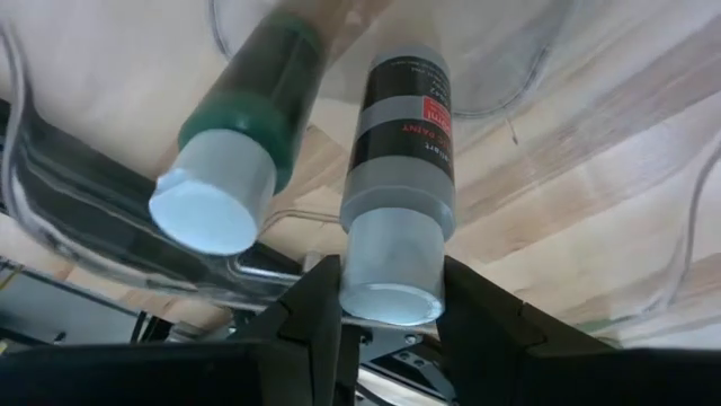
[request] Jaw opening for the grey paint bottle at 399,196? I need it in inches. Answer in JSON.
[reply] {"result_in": 1.2}
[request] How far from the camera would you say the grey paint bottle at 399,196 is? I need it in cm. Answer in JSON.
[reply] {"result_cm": 9.6}
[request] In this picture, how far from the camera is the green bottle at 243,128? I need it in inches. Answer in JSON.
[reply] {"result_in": 3.7}
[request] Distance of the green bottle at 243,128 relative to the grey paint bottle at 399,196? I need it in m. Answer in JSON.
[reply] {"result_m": 0.044}
